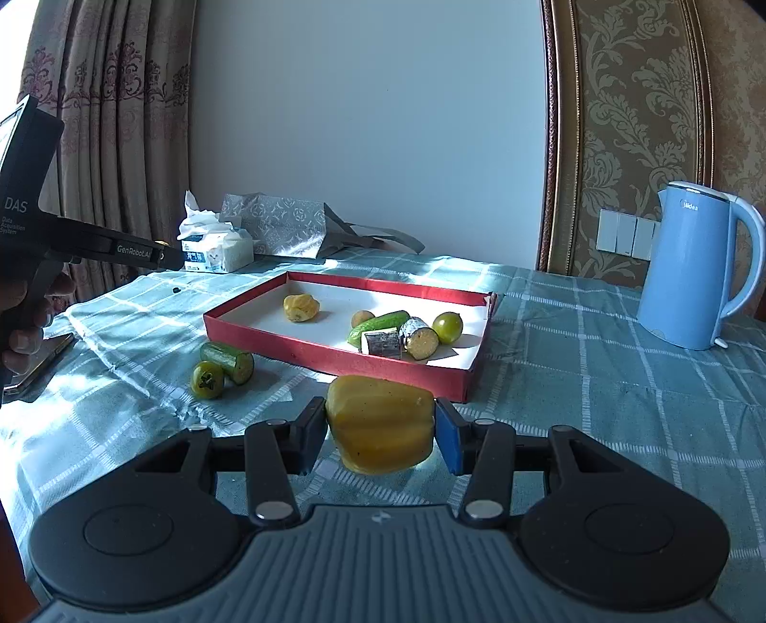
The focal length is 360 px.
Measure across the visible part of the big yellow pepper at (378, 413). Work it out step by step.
True size: about 3.5 cm
Edge pixels: (377, 474), (380, 379)
Apparent size = sqrt((380 - 377)^2 + (474 - 379)^2) = 95 px
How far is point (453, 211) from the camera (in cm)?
85.1
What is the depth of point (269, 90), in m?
0.929
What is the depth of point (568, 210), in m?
0.654
